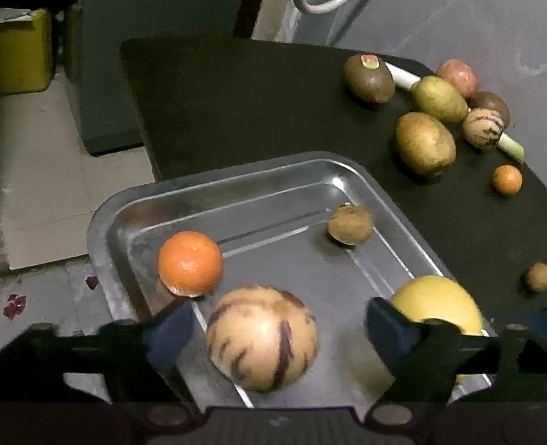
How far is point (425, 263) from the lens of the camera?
0.815 feet

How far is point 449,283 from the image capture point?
0.188 m

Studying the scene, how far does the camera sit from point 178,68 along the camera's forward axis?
1.104ft

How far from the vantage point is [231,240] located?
230 millimetres

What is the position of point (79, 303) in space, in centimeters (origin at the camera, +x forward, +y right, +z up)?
(89.4, -50.7, -21.4)

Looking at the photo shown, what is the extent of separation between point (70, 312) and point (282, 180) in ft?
2.769

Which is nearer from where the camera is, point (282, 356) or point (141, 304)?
point (282, 356)

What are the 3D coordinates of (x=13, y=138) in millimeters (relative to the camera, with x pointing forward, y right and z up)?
(1130, -945, 296)

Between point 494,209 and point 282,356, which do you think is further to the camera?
point 494,209

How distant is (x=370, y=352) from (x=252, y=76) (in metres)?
0.279

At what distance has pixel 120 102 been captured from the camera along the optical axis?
109.2 cm

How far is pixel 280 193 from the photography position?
267mm

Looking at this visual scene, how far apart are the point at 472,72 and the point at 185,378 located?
53.2 cm

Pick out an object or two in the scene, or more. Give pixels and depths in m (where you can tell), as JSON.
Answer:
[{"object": "table", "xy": [250, 95], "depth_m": 0.338}, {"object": "small brown fruit", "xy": [350, 223], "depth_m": 0.237}, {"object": "small striped melon", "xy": [483, 128], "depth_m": 0.384}, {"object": "reddish fruit", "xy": [457, 77]}, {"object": "potato-like fruit", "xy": [424, 143], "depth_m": 0.297}, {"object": "striped cream melon", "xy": [261, 338], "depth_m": 0.151}]

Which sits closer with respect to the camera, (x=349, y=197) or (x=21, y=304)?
(x=349, y=197)

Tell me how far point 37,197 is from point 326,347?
112.8 cm

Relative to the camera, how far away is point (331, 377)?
0.193 meters

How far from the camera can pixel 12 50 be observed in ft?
3.589
